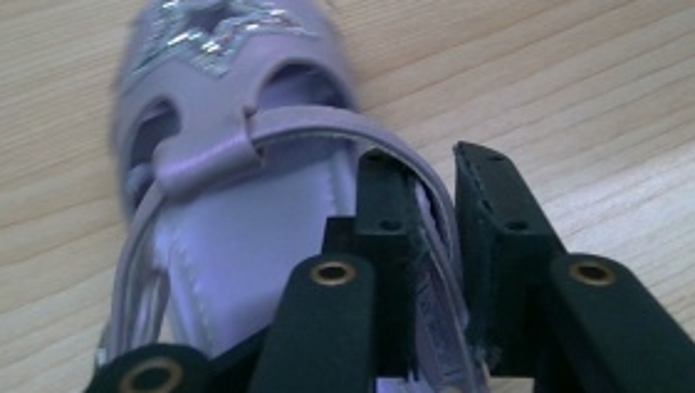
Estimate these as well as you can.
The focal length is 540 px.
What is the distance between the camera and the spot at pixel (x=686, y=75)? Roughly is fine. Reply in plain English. The spot at pixel (x=686, y=75) sits 17cm from the camera.
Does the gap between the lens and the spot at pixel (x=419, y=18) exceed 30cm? nope
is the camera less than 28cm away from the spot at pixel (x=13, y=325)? yep
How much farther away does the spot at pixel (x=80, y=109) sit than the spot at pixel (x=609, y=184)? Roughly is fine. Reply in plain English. Relative to the camera, the spot at pixel (x=80, y=109) is deeper than the spot at pixel (x=609, y=184) by 3cm.
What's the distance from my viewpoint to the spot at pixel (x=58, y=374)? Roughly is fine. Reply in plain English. The picture puts the spot at pixel (x=58, y=374) at a depth of 15cm.
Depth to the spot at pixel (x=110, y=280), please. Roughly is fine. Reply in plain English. Relative to the camera, the spot at pixel (x=110, y=280) sits at a depth of 16cm.
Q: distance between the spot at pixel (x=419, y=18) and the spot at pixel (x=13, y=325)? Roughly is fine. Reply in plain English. distance from the spot at pixel (x=419, y=18) to the spot at pixel (x=13, y=325) is roughly 16cm
